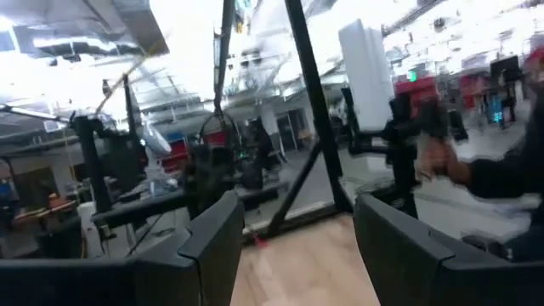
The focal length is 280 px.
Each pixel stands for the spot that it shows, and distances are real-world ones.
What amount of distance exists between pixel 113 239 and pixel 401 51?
13.093 feet

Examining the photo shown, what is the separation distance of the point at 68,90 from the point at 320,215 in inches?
180.90

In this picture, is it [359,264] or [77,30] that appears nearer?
[359,264]

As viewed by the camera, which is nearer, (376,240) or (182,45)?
(376,240)

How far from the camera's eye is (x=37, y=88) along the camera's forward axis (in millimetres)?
3855

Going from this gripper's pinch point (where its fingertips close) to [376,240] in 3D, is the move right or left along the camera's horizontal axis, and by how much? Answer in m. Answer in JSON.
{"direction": "right", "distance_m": 0.022}

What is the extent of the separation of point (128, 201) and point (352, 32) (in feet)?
10.481

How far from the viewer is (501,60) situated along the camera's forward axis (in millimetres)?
3249

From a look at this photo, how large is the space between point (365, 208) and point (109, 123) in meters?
1.352

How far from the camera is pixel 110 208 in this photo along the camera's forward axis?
1.104 m

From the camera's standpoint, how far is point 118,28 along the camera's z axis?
3.380 metres

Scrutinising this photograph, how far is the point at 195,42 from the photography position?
373.7 centimetres

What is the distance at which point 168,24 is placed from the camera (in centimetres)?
341.6

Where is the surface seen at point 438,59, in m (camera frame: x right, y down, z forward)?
(2.167, -1.267, 3.614)

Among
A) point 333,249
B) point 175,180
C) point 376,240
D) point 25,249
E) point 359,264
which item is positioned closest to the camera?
point 376,240

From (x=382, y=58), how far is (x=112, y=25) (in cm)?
330.0

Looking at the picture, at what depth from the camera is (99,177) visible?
42.98 inches

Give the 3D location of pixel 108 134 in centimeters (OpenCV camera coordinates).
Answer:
(-72.4, -9.1, 119.3)

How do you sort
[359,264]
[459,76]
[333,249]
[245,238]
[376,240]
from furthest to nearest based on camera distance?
1. [459,76]
2. [245,238]
3. [333,249]
4. [359,264]
5. [376,240]

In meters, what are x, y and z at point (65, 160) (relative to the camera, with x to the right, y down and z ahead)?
(-3.491, 0.077, 4.562)

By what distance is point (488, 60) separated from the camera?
11.068 ft

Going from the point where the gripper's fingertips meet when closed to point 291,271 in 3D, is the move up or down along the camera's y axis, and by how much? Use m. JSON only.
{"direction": "down", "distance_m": 0.220}

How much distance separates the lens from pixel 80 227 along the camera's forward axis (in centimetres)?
398.3

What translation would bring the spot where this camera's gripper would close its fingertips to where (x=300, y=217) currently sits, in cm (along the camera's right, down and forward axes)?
(6.8, 16.6, 71.9)

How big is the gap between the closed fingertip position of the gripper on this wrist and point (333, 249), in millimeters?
552

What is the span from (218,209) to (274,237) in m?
0.720
